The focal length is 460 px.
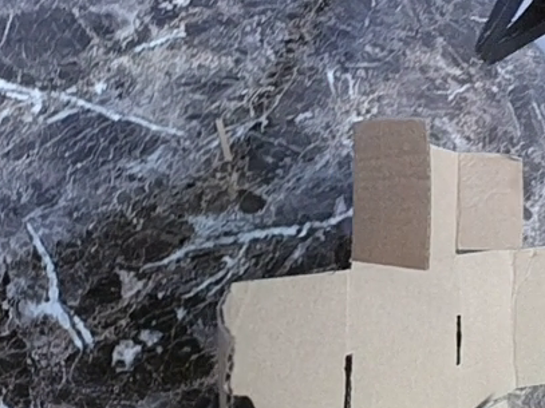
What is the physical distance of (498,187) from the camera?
0.245m

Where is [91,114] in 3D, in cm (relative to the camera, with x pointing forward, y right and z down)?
(25.4, -10.7, -5.3)

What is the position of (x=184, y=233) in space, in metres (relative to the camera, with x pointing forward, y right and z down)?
(0.244, -0.047, 0.016)

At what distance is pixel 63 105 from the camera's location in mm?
250

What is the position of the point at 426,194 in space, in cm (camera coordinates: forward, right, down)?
(15.7, 5.4, -0.3)

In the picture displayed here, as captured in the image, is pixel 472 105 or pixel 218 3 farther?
pixel 472 105

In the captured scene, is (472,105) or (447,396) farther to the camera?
(472,105)

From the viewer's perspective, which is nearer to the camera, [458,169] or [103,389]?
[103,389]

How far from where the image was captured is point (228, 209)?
0.260 m

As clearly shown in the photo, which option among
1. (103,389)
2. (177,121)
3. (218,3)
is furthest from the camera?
(218,3)

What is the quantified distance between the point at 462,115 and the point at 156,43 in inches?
10.46

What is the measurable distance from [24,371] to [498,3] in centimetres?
28.6

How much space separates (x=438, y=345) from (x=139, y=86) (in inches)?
9.26

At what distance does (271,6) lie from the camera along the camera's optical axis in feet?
1.165

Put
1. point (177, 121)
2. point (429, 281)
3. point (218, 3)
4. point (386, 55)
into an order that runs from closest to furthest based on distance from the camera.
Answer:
point (429, 281) < point (177, 121) < point (218, 3) < point (386, 55)

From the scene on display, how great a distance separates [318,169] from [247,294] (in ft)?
0.550

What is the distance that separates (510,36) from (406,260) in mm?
136

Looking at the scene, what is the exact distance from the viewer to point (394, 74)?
37.1 cm

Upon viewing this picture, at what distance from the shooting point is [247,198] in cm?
26.7

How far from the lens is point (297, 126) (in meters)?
0.306

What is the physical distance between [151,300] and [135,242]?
0.105 ft

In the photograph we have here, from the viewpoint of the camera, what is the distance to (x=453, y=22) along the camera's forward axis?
45.7cm

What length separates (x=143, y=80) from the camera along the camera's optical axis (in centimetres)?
27.8
